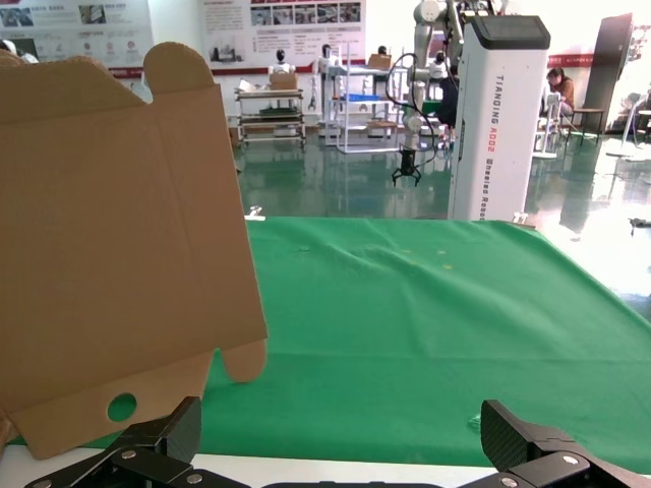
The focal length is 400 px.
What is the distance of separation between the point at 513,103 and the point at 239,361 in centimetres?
117.9

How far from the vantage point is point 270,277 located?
0.519 metres

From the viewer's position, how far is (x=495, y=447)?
0.437ft

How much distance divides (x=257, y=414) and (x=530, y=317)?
31.2 centimetres

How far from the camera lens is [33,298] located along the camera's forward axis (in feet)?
0.892

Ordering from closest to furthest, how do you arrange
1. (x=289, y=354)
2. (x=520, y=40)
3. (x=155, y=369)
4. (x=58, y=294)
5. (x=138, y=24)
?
(x=58, y=294)
(x=155, y=369)
(x=289, y=354)
(x=520, y=40)
(x=138, y=24)

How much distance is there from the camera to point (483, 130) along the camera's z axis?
3.993ft

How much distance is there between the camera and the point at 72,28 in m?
3.471

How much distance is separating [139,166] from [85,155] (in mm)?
32

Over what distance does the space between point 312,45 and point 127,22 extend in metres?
1.631

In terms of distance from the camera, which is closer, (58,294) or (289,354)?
(58,294)

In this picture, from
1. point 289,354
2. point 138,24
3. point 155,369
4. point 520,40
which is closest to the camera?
point 155,369

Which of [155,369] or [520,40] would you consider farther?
[520,40]

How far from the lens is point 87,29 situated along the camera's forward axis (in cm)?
346.8

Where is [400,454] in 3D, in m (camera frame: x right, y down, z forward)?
(0.055, 0.157, 0.298)

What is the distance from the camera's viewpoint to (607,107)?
141.21 inches

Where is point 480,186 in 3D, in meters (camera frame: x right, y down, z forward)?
(0.495, -0.194, 1.288)

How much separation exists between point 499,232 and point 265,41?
3.389 meters

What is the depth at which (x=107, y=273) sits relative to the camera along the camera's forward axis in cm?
28.1

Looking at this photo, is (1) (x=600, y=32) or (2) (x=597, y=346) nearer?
(2) (x=597, y=346)

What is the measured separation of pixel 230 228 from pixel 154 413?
16.4 centimetres

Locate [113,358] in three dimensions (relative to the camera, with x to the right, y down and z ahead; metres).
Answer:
(-0.166, 0.087, 0.306)

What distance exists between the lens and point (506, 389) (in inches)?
13.85
